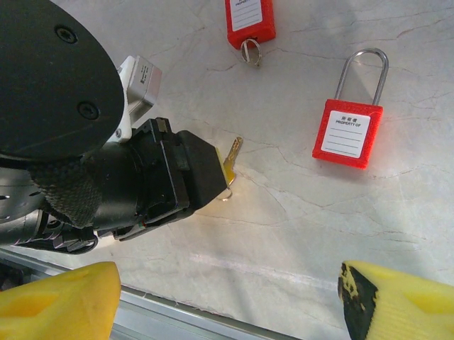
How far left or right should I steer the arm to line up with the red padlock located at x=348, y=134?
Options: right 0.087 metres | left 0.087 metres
right 0.087 metres

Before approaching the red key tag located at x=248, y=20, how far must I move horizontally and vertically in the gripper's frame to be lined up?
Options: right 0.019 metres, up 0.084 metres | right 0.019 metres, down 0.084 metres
right 0.019 metres, up 0.084 metres

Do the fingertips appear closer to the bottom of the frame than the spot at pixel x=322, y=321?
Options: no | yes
no

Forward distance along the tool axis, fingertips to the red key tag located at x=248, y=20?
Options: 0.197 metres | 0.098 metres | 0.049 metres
0.197 metres

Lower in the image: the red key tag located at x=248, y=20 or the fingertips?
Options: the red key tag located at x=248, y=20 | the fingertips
the fingertips

